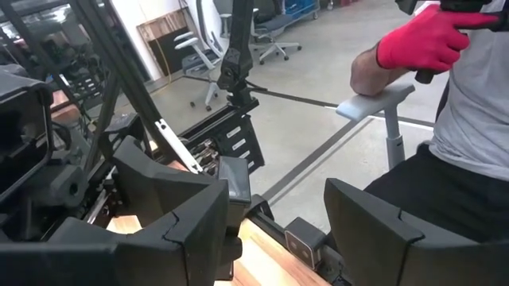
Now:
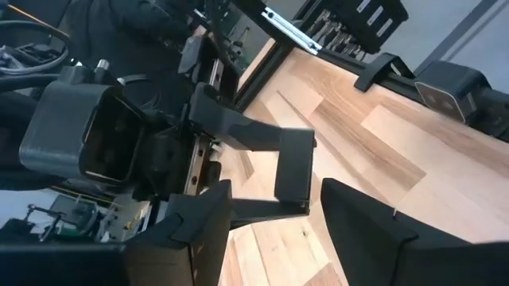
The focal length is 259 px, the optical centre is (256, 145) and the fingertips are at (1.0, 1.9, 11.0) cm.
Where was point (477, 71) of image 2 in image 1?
[323, 233]
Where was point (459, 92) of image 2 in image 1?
[314, 247]
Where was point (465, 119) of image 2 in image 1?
[314, 267]
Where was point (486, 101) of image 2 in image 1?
[328, 256]
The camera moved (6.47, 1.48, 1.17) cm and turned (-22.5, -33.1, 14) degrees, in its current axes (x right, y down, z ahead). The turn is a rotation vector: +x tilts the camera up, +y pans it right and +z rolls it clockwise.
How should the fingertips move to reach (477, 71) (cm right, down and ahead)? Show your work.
Same point in image 1: (323, 233)
Lens distortion: small
With the camera's turn undone = (323, 233) rotated by (22.5, 33.1, -14) degrees = (546, 91)
Shift in x = 546 - 477 = 69 px
Pixels from centre = 546 - 256 = 290 px
Depth = (focal length · move right - pixels from centre · move ahead) / shift = (259 · 6.47 - 290 · 1.17) / 69 = (1675.73 - 339.3) / 69 = 1336.43 / 69 = 19.4 cm
Right of the camera ≈ 16.9 cm
Down from the camera ≈ -5.6 cm
From the fingertips = (right, down, depth) - fingertips = (16.9, -5.6, 19.4) - (1.0, 1.9, 11.0) = (15.9, -7.5, 8.4) cm
Between the fingers? no
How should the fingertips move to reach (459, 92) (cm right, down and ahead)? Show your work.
Same point in image 1: (314, 247)
Lens distortion: small
With the camera's turn undone = (314, 247) rotated by (22.5, 33.1, -14) degrees = (529, 112)
Shift in x = 529 - 459 = 70 px
Pixels from centre = 529 - 256 = 273 px
Depth = (focal length · move right - pixels from centre · move ahead) / shift = (259 · 6.47 - 273 · 1.17) / 70 = (1675.73 - 319.41) / 70 = 1356.32 / 70 = 19.4 cm
Right of the camera ≈ 15.5 cm
Down from the camera ≈ -4.0 cm
From the fingertips = (right, down, depth) - fingertips = (15.5, -4.0, 19.4) - (1.0, 1.9, 11.0) = (14.5, -5.9, 8.4) cm
Between the fingers? no
